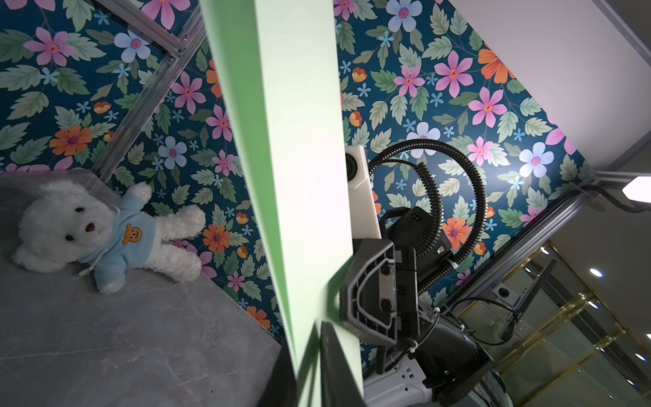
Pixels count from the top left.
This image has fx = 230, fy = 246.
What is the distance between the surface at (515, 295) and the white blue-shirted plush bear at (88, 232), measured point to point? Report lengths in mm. Somewhere around 973 mm.
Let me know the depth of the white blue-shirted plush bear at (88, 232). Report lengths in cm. Looks like 39.9 cm.
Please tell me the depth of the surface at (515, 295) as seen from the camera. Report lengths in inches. I'd say 23.8 in.
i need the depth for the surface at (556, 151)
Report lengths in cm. Looks like 59.5 cm.
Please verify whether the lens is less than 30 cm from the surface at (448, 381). no
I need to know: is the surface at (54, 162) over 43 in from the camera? no
